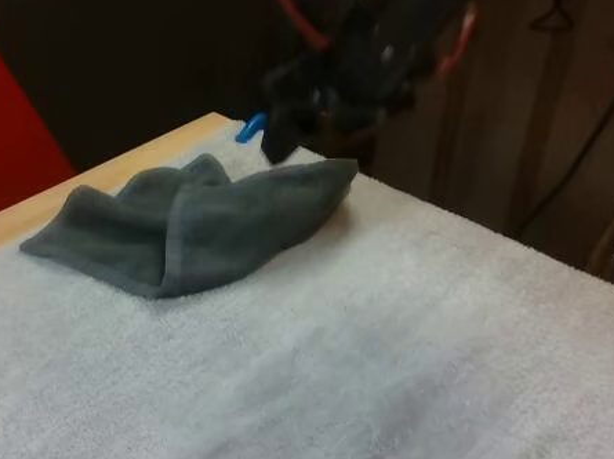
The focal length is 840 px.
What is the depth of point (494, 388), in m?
0.529
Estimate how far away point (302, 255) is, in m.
0.617
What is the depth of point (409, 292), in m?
0.589
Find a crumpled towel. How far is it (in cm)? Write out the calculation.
Pixel: (193, 222)
Endpoints: (54, 262), (349, 185)
Size in pixels = sqrt((349 - 54)^2 + (262 - 185)^2) = 305 px
Real size: about 22.6 cm
Distance from the camera = focal length * real size / size in pixels = 840 * 22.6 / 305 = 62.2 cm
